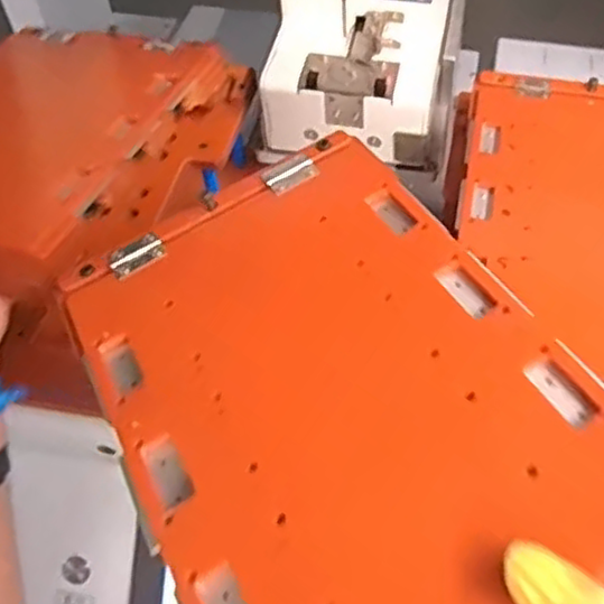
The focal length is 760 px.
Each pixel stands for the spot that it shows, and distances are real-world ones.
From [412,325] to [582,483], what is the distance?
3.55 inches

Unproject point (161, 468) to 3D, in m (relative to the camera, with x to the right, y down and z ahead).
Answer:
(-0.052, 0.062, 0.299)

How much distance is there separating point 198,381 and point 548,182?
0.279m

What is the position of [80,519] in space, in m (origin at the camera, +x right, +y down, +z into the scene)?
(-0.164, 0.162, 0.604)

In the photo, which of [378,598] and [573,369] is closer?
[378,598]

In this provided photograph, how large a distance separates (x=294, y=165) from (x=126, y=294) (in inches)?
4.08

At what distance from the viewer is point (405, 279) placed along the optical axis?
32.1 cm

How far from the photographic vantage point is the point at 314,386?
0.302 m

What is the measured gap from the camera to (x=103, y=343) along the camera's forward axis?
34.4cm

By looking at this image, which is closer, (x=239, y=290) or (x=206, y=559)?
(x=206, y=559)

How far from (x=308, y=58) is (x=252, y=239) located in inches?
10.04

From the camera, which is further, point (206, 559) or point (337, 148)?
point (337, 148)

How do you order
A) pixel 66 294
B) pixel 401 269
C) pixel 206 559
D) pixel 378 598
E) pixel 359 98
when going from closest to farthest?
pixel 378 598, pixel 206 559, pixel 401 269, pixel 66 294, pixel 359 98

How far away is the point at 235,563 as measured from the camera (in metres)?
0.268

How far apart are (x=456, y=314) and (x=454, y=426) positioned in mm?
51

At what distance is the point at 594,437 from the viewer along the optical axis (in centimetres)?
25.7

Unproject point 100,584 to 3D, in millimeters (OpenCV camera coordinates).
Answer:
(-146, 207, 595)

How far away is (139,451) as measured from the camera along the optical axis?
30.4 cm

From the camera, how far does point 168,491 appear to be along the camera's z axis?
292mm

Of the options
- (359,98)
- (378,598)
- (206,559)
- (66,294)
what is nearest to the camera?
(378,598)

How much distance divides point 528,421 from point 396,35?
1.288 ft

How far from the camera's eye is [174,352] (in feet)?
1.083

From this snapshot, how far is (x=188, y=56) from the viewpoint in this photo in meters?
0.544
